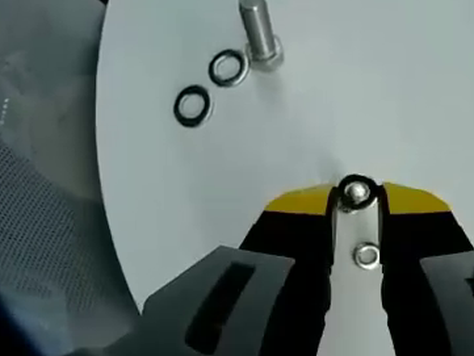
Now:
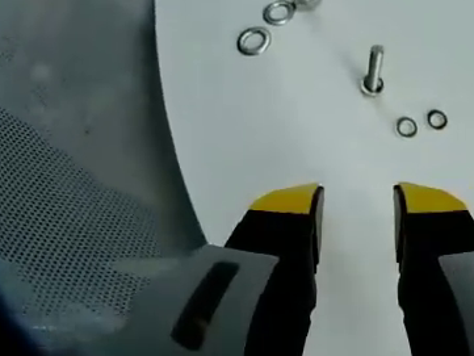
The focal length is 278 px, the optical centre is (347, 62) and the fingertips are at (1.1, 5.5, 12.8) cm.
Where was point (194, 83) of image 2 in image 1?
[126, 148]
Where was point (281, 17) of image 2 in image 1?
[230, 76]
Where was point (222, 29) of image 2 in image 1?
[163, 81]
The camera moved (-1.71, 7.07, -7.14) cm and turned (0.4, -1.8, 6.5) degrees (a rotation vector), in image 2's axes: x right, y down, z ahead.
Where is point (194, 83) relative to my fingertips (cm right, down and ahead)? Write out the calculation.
Match in image 1: (126, 148)
Lens distortion: too large to triangulate
Depth ~ 24.4 cm
Right of the camera ~ -15.1 cm
Down from the camera ~ 2.1 cm
From the fingertips = (right, down, depth) - fingertips = (-15.1, 2.1, 24.4) - (1.1, 5.5, 12.8) = (-16.2, -3.4, 11.6) cm
Between the fingers? no
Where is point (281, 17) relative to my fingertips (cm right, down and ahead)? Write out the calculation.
Match in image 1: (230, 76)
Lens distortion: small
With the camera's turn undone = (230, 76) rotated by (-0.4, 1.8, -6.5) degrees = (242, 90)
Parallax in y = 90 - 17 = 73 px
Pixels from centre = 90 - 62 = 28 px
Depth = (focal length * move down - pixels from centre * move ahead) / parallax = (278 * 7.07 - 28 * (-7.14)) / 73 = (1965.46 - (-199.92)) / 73 = 2165.38 / 73 = 29.7 cm
Right of the camera ~ -7.3 cm
Down from the camera ~ -4.9 cm
From the fingertips = (right, down, depth) - fingertips = (-7.3, -4.9, 29.7) - (1.1, 5.5, 12.8) = (-8.4, -10.4, 16.9) cm
Between the fingers? no
